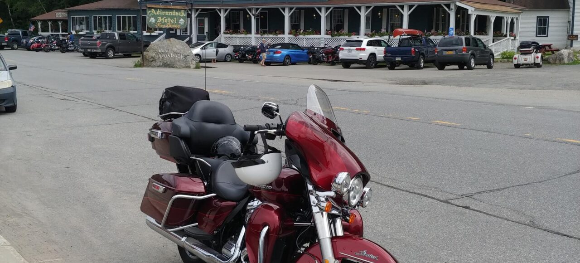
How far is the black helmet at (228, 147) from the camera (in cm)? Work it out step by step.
Edge pixels: (211, 148), (242, 148)
Real span: about 22.4 cm
Span in pixels = 242 - 211 = 31 px
Focal length: about 590 px
Depth = focal length * real span / span in pixels = 590 * 22.4 / 31 = 426.3 cm
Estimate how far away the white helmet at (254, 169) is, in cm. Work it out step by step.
Edge pixels: (235, 173), (282, 160)
Real span: about 26.7 cm
Span in pixels = sqrt((282 - 235)^2 + (173 - 160)^2) = 49 px
Depth = focal length * real span / span in pixels = 590 * 26.7 / 49 = 321.5 cm
